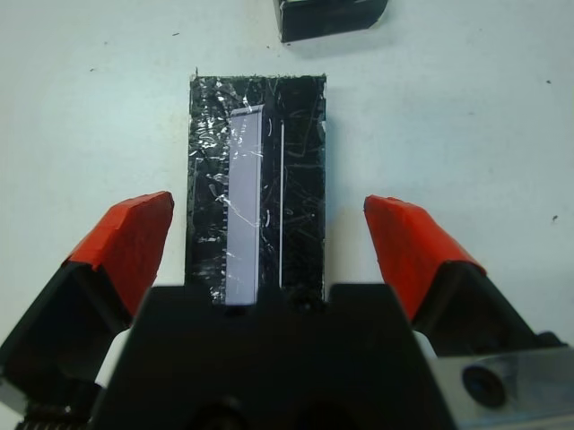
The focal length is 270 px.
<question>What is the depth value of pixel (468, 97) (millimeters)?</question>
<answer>130</answer>
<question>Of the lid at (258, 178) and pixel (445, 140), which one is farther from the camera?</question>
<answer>pixel (445, 140)</answer>
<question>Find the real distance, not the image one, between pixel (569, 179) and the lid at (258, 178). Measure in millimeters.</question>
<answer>152</answer>
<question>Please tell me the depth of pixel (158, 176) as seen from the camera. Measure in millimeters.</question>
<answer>126</answer>
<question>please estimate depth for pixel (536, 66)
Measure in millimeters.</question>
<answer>129</answer>
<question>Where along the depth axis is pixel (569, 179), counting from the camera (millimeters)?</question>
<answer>126</answer>
